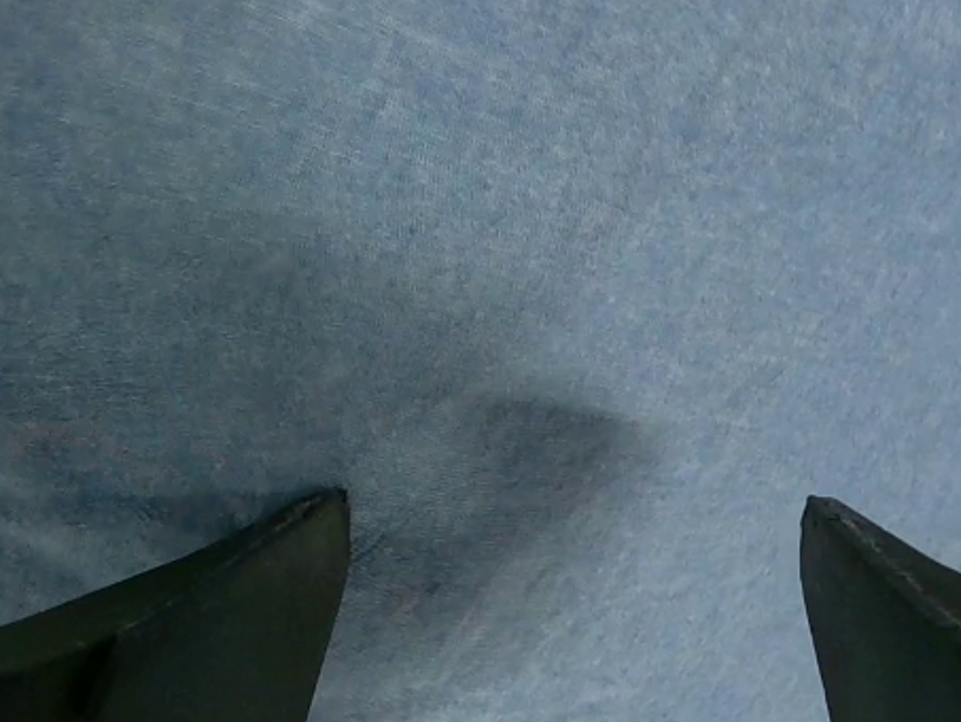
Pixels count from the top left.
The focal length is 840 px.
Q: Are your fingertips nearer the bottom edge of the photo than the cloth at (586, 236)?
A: yes
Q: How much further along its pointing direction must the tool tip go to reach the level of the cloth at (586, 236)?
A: 4 cm
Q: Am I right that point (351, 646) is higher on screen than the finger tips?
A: no
